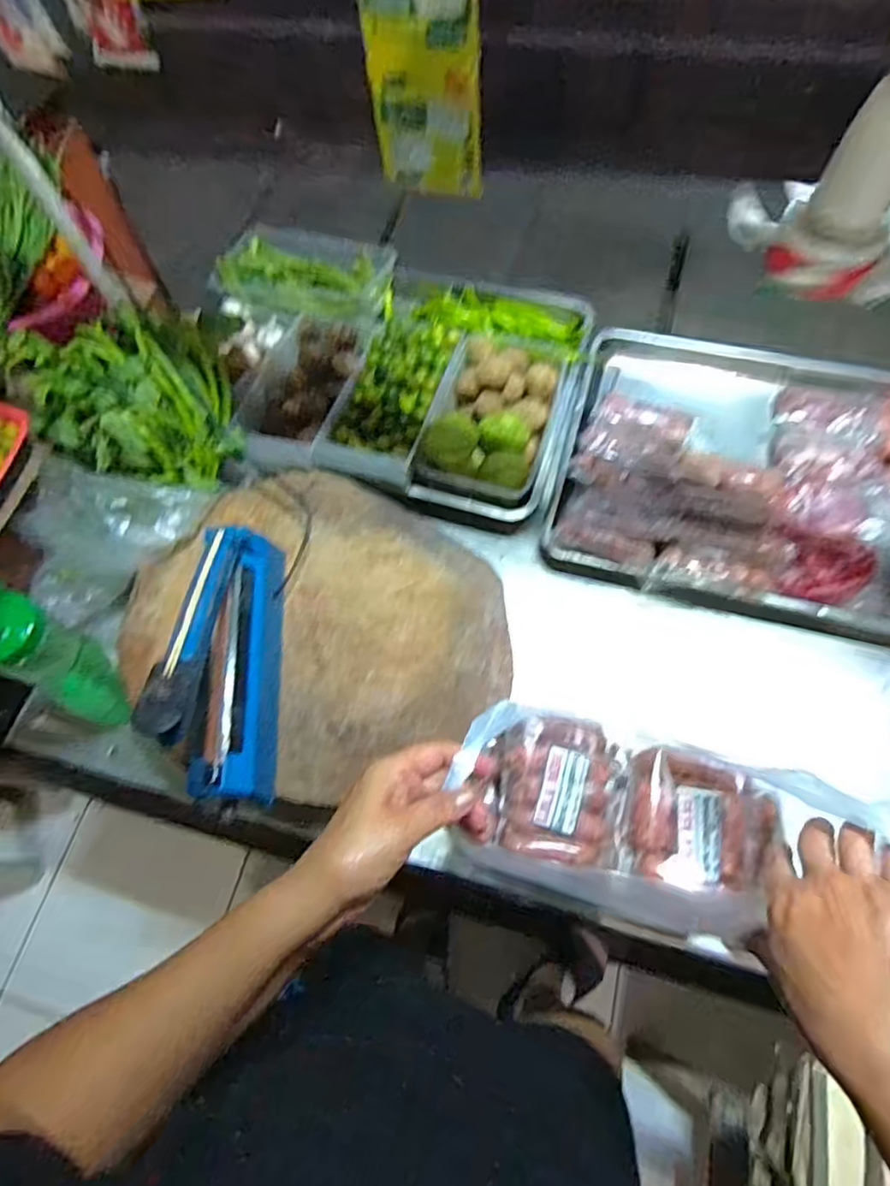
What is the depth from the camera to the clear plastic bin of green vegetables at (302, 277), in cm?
101.1
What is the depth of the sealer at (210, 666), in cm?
63.4
